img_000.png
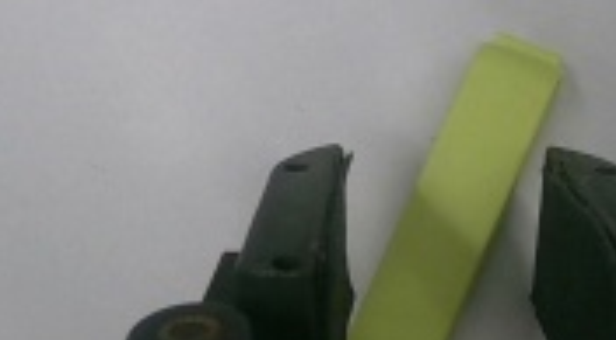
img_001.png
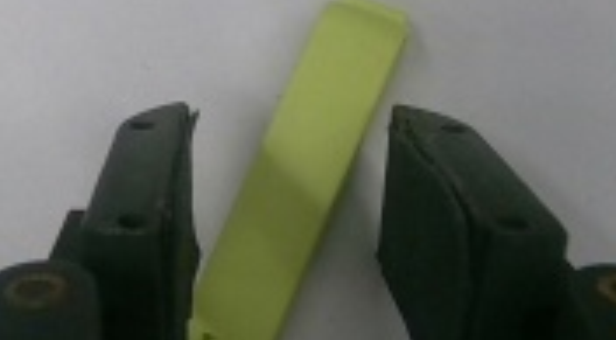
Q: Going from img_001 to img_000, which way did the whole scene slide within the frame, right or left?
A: Right
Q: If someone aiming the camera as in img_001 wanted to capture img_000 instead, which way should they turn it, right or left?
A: Left
